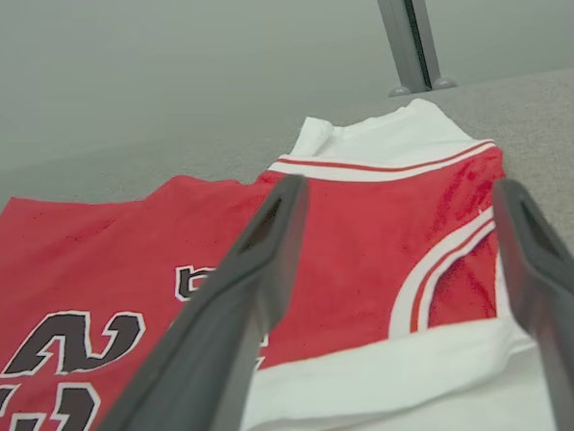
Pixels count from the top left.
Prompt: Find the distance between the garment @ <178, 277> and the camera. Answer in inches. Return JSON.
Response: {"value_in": 11.7}

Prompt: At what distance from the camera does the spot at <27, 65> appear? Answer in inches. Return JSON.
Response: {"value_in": 36.4}

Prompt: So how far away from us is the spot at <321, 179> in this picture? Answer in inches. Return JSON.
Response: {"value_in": 11.9}

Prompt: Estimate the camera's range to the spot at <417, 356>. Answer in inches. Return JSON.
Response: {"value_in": 6.8}

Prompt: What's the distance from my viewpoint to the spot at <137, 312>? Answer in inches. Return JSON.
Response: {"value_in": 11.3}

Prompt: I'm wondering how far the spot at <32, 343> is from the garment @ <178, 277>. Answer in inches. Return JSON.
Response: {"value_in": 3.3}

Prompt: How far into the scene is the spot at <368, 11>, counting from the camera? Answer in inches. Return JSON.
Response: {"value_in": 24.9}

